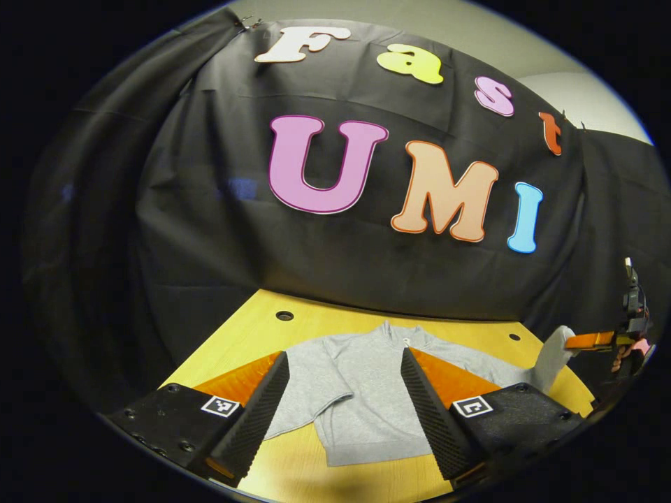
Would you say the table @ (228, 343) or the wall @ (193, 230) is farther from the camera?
wall
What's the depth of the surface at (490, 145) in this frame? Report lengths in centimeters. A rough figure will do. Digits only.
53
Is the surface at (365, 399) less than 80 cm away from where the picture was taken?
Yes.
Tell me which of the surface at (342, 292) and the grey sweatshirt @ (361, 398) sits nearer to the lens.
grey sweatshirt @ (361, 398)
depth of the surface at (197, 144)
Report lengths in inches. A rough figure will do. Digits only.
21
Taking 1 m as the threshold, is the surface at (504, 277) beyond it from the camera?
No.
